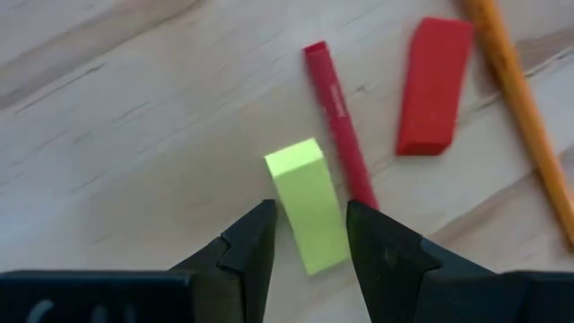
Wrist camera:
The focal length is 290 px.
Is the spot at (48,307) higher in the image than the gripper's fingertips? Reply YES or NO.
NO.

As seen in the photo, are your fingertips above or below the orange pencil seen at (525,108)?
In the photo, the fingertips are below the orange pencil seen at (525,108).

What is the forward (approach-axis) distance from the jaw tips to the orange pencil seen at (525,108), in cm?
2.3 centimetres or so.

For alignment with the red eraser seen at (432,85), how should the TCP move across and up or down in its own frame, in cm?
The alignment correction needed for the red eraser seen at (432,85) in the tool frame is 4.3 centimetres right and 4.6 centimetres up.

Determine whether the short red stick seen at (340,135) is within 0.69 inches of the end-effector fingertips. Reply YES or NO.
NO

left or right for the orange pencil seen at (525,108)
Confirmed: right.

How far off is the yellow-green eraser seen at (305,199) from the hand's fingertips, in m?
It measures 0.008 metres.

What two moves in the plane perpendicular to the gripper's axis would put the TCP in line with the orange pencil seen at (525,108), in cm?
The sideways and vertical offset from the gripper's axis to the orange pencil seen at (525,108) is 8.7 centimetres right and 3.7 centimetres up.

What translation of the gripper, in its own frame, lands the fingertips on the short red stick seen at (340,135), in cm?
In the end effector's own frame, reaching the short red stick seen at (340,135) takes a move of 0.9 centimetres right, 2.9 centimetres up and 0.7 centimetres forward.

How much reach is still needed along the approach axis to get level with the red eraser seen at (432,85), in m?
0.015 metres.

